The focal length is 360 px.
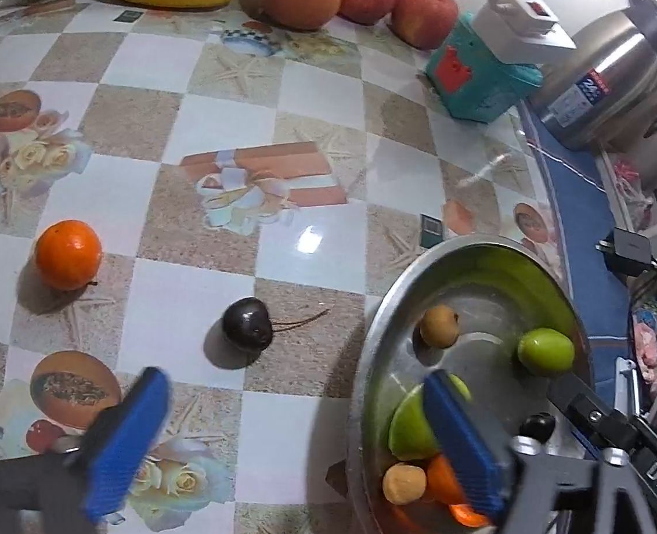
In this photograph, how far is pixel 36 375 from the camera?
0.433 feet

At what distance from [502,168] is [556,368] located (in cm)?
19.5

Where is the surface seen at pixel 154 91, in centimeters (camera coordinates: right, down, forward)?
(-11.9, -12.5, 20.6)

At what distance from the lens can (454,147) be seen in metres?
0.293

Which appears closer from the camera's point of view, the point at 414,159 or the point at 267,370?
the point at 267,370

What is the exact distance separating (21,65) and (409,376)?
377mm

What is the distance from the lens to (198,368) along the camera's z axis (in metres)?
0.168

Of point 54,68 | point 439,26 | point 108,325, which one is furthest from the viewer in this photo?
point 439,26

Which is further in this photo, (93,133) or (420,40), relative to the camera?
(420,40)

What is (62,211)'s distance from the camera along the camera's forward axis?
0.532ft

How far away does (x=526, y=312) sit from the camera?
258 mm

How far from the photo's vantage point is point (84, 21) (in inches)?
7.94

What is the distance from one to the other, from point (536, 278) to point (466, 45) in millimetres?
209

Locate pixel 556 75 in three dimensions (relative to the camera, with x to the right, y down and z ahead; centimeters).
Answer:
(32.0, -25.8, 36.2)

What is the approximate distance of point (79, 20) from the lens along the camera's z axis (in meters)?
0.200

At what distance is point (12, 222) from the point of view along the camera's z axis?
0.484ft

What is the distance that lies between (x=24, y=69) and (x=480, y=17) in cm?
37.1
